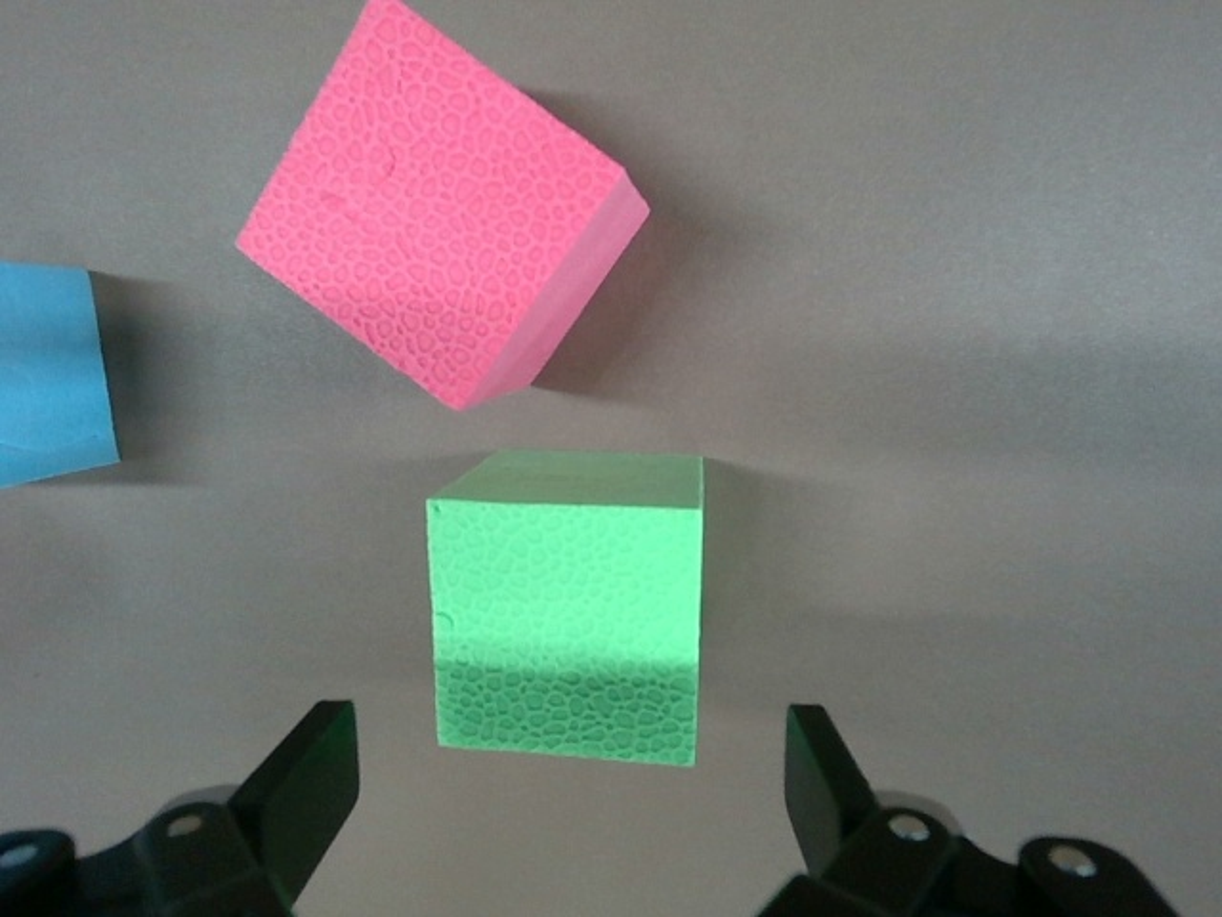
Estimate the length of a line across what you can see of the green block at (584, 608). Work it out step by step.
Actual span ~ 5.9 cm
Edge pixels: (431, 605), (700, 611)
Apparent span = sqrt((700 - 431)**2 + (611 - 605)**2) = 269 px
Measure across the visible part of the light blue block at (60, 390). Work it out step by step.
Actual span ~ 6.2 cm
Edge pixels: (60, 266), (60, 474)
Apparent span = 474 - 266 = 208 px
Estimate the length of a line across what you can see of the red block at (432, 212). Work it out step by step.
Actual span ~ 5.9 cm
Edge pixels: (346, 329), (522, 94)
Apparent span = sqrt((522 - 346)**2 + (329 - 94)**2) = 294 px
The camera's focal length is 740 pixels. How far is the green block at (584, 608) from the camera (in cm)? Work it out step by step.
Distance = focal length * actual span / apparent span = 740 * 5.9 / 269 = 16.2 cm
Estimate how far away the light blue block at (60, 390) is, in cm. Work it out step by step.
Distance = focal length * actual span / apparent span = 740 * 6.2 / 208 = 22.1 cm
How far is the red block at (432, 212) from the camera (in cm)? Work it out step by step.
Distance = focal length * actual span / apparent span = 740 * 5.9 / 294 = 14.9 cm
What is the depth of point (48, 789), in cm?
26.7
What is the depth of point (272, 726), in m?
0.249
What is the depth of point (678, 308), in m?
0.205
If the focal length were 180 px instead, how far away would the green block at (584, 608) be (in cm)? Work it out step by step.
Distance = focal length * actual span / apparent span = 180 * 5.9 / 269 = 3.9 cm
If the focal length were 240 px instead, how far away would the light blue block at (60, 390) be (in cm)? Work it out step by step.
Distance = focal length * actual span / apparent span = 240 * 6.2 / 208 = 7.2 cm
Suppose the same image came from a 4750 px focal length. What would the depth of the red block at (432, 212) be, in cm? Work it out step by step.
Distance = focal length * actual span / apparent span = 4750 * 5.9 / 294 = 95.3 cm
